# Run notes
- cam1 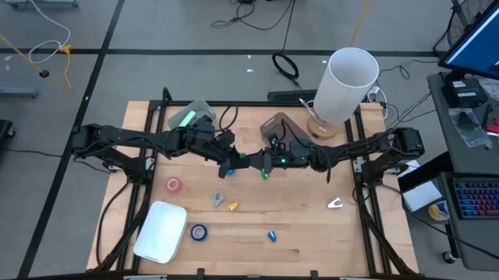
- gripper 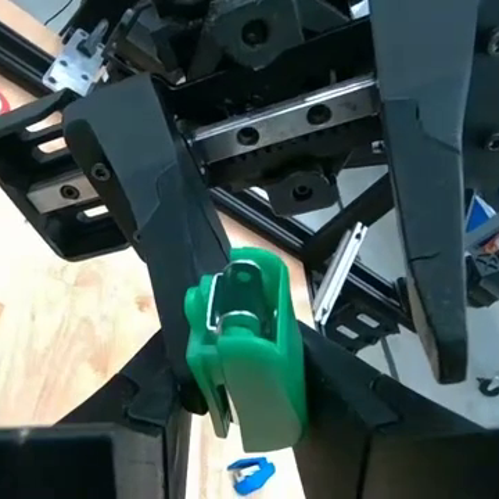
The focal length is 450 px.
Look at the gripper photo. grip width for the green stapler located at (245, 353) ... 2.1 centimetres
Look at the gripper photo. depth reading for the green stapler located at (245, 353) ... 7.2 centimetres
